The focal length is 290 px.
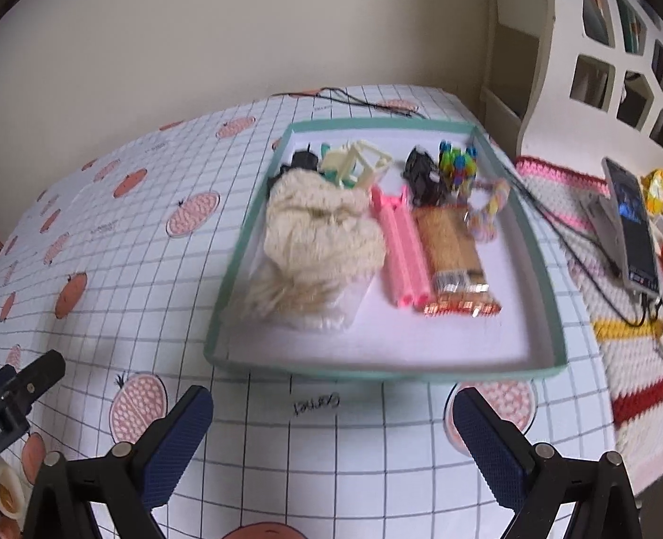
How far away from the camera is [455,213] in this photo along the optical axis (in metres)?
0.213

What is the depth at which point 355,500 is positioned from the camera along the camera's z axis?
128mm

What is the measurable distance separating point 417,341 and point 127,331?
0.248m

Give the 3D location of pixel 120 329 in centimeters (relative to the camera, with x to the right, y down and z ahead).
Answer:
(-20.0, 5.0, 21.8)

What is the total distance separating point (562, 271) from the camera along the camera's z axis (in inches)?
7.97

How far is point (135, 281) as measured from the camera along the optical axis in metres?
0.250

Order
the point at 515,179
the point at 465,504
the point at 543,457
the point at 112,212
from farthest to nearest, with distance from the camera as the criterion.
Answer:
the point at 112,212
the point at 515,179
the point at 465,504
the point at 543,457

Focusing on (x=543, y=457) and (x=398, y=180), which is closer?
(x=543, y=457)

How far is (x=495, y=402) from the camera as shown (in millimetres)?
151

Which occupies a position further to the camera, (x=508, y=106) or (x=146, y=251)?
(x=508, y=106)

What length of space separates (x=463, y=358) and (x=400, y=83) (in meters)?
0.551

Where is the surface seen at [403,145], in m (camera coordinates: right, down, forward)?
(0.084, -0.150, 0.317)

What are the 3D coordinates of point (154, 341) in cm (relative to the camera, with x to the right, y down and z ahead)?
(-14.9, 5.7, 20.6)

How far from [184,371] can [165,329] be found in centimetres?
4.6

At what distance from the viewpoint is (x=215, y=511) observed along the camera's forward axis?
126 mm

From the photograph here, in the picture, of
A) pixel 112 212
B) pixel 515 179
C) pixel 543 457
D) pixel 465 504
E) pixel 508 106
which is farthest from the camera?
pixel 508 106

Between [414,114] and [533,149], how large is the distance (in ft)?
0.592

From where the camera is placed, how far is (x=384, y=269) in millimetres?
216

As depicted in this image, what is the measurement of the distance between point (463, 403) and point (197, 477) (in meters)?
0.171

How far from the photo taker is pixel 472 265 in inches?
7.06

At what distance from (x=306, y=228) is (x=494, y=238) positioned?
0.152m

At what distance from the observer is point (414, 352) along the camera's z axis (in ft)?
0.584

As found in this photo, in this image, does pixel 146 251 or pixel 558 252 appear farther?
pixel 146 251
